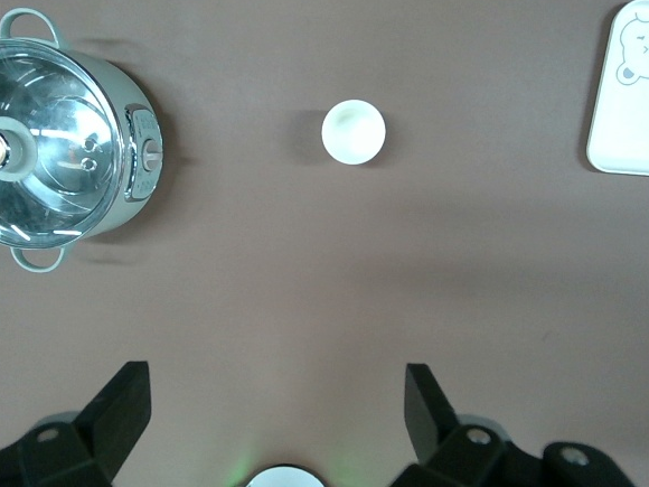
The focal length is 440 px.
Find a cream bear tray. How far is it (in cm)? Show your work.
Position in the image: (628, 118)
Opposite edges: (622, 8), (622, 174)
Size in the image = 174 − 8 = 166 px
Real size ≈ 21.4 cm
Distance = focal length × real size / size in the image = 440 × 21.4 / 166 = 56.7 cm
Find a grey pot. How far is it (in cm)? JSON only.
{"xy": [45, 140], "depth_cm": 55.4}
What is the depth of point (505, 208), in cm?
61.7
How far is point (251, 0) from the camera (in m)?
0.583
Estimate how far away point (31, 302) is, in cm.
68.3
